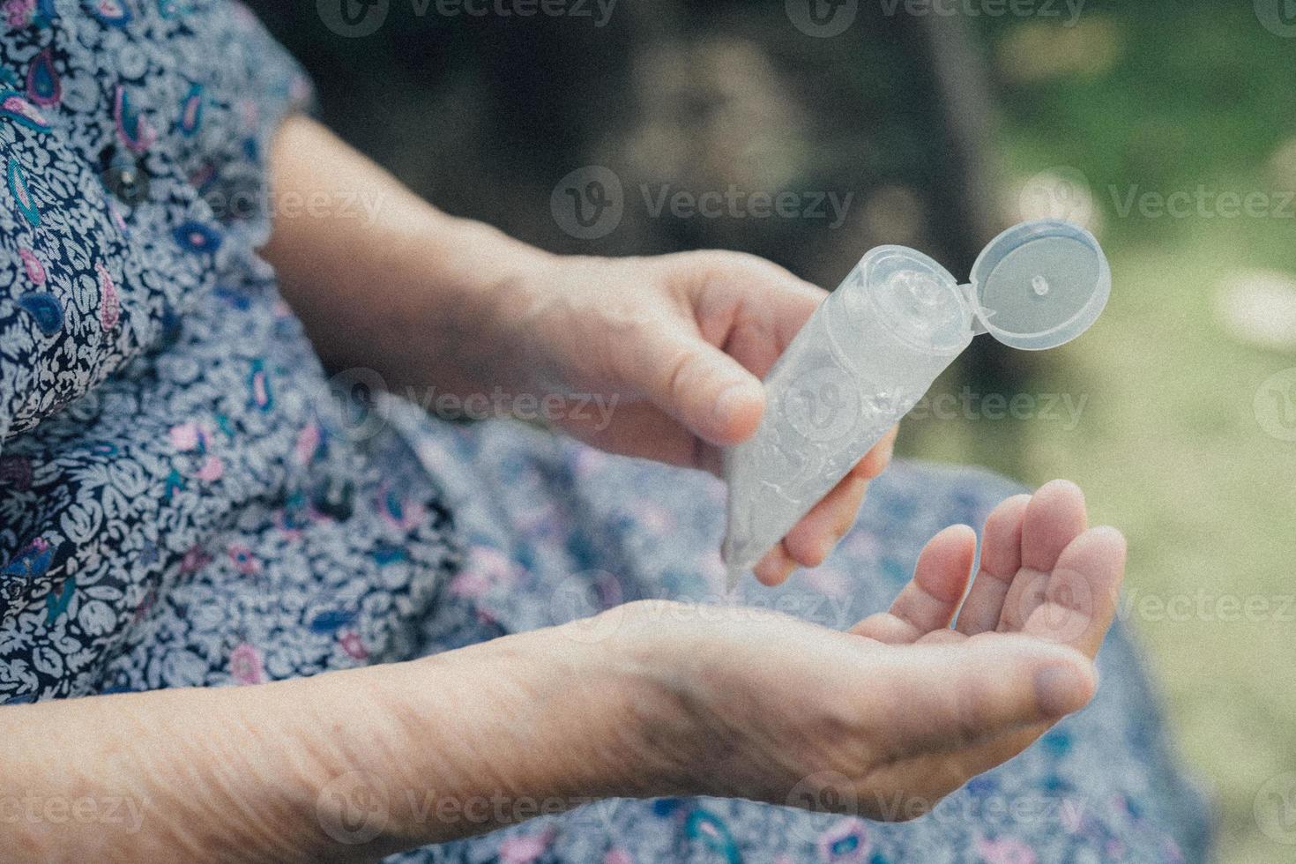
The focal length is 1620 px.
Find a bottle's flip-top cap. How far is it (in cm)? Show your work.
Position in the image: (1039, 284)
Edges: (975, 314), (1103, 256)
Size in the image = √((1103 − 975)² + (314 − 256)²) = 141 px
Actual size ≈ 3.2 cm
Depth = focal length × actual size ÷ size in the image = 1620 × 3.2 ÷ 141 = 36.8 cm
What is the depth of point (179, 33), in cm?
40.0
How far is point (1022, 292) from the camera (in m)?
0.370
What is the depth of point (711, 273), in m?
0.438
